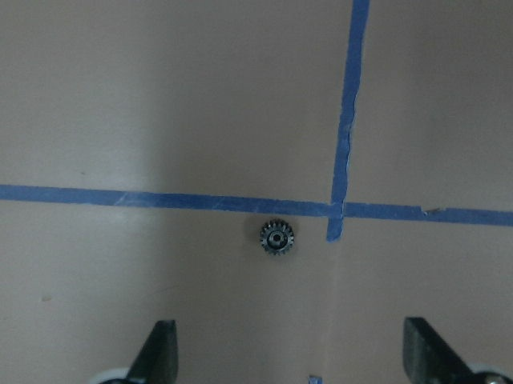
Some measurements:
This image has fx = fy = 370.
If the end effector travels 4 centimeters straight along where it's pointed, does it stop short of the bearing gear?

Yes

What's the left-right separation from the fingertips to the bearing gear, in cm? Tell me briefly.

About 0.1 centimeters left, I think.

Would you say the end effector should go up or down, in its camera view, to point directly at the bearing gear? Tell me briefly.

Up, in the image.

